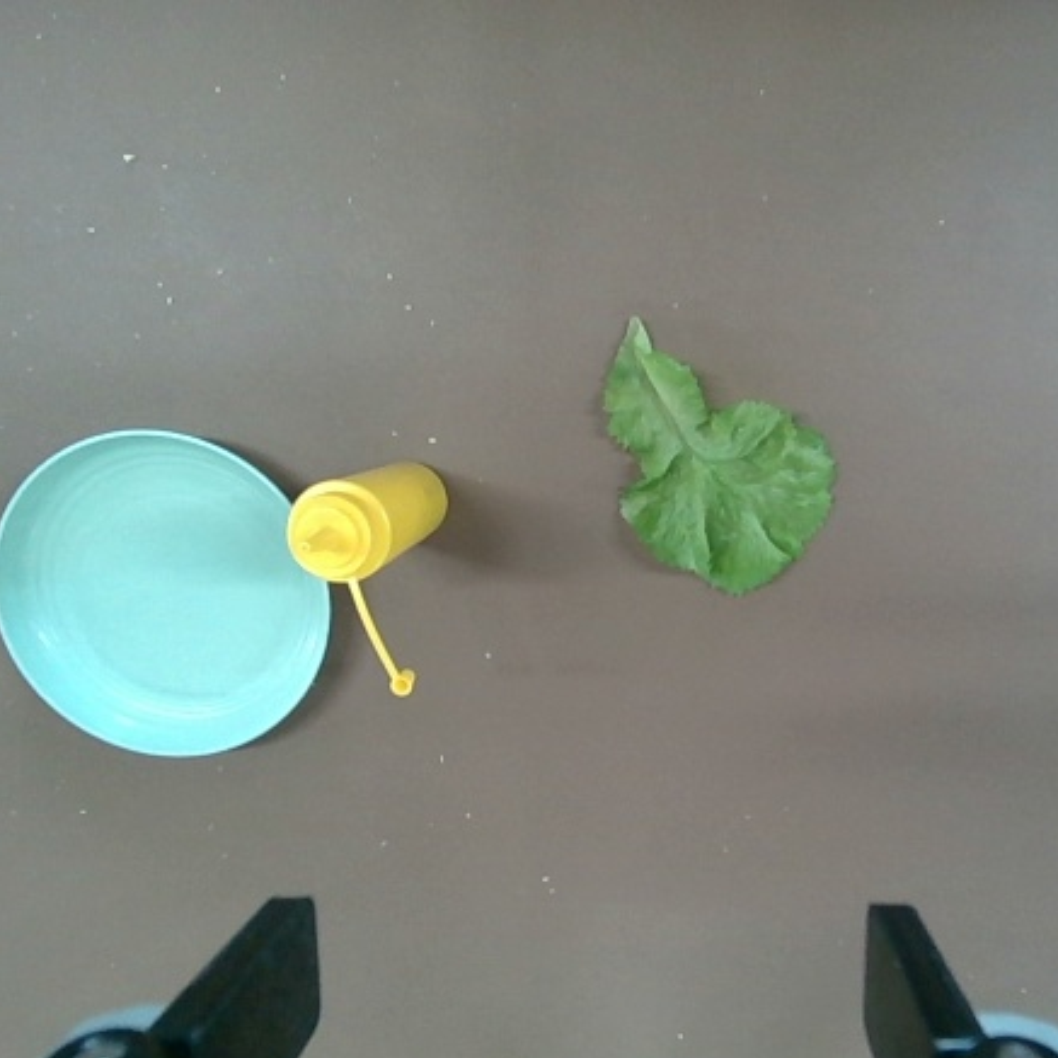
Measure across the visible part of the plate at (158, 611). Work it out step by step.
Physical span ≈ 19.8 cm
Opposite edges: (88, 438), (225, 749)
Apparent span = √((225 − 88)² + (749 − 438)²) = 340 px
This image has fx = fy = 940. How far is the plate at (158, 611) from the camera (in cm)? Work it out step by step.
Distance = focal length × physical span / apparent span = 940 × 19.8 / 340 = 54.7 cm
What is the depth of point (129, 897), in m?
0.62
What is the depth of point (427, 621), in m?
0.58
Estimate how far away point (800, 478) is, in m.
0.56
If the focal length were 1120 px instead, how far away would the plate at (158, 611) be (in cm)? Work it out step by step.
Distance = focal length × physical span / apparent span = 1120 × 19.8 / 340 = 65.2 cm
